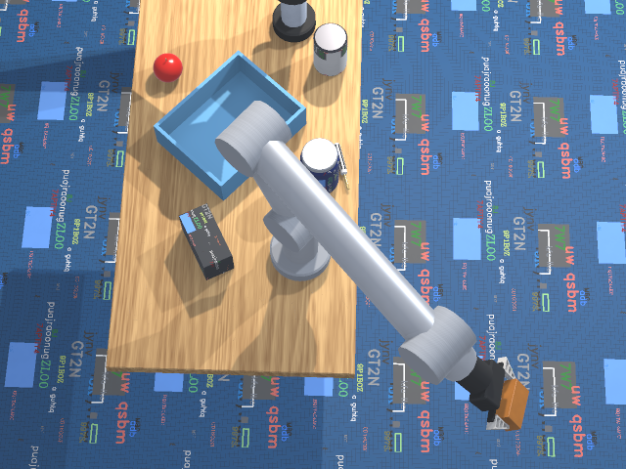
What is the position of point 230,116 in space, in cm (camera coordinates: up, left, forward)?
(25.7, 18.0, 290.8)

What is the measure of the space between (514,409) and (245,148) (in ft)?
2.308

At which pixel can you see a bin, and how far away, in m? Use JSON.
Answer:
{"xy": [215, 112], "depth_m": 2.912}

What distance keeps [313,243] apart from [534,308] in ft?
3.730

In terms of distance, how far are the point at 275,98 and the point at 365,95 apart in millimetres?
996

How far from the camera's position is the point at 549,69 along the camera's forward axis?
3.899 meters

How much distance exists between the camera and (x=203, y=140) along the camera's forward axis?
113.65 inches

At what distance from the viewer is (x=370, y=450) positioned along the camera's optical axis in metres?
3.475

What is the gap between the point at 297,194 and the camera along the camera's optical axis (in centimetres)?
240.4

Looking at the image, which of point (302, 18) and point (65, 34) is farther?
point (65, 34)

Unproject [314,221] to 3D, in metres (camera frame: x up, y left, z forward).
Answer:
(0.024, -0.003, 2.400)

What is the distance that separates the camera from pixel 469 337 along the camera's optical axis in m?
2.371

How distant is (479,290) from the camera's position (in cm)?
364.1

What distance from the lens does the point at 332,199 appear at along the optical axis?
2.418 metres

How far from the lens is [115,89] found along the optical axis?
12.740 feet

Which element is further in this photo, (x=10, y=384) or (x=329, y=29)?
(x=10, y=384)

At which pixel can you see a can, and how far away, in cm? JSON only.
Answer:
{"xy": [330, 49], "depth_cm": 284.8}

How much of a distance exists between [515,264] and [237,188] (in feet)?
3.638

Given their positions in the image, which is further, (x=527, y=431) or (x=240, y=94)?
(x=527, y=431)
